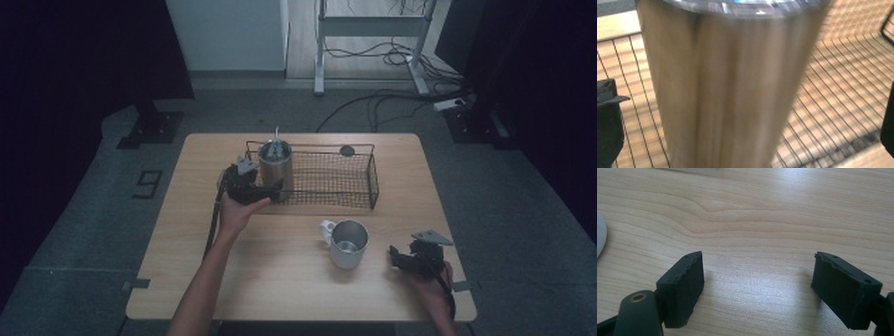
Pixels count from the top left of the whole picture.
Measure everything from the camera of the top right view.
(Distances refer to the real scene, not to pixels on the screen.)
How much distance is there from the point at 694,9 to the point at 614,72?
227 mm

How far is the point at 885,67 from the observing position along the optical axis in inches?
12.96

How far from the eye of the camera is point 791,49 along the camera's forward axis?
10.9cm

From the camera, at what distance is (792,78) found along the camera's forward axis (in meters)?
0.126

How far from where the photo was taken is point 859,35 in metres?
0.369

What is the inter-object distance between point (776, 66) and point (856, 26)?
313 mm

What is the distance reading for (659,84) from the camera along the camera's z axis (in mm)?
131

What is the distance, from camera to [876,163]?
24.0 centimetres

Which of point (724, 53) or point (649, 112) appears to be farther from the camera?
point (649, 112)

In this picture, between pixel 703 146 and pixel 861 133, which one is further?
pixel 861 133

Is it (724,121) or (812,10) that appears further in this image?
(724,121)

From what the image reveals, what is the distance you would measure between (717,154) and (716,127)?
27 millimetres

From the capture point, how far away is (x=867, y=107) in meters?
0.283

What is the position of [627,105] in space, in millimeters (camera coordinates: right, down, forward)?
(-113, 20, 253)

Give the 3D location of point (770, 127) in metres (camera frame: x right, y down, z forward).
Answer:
(0.013, 0.024, 0.146)

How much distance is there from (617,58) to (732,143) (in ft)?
0.692

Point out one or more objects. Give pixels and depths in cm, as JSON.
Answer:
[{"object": "tumbler", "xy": [730, 61], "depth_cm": 10.4}]

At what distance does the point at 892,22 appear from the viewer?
0.398 m
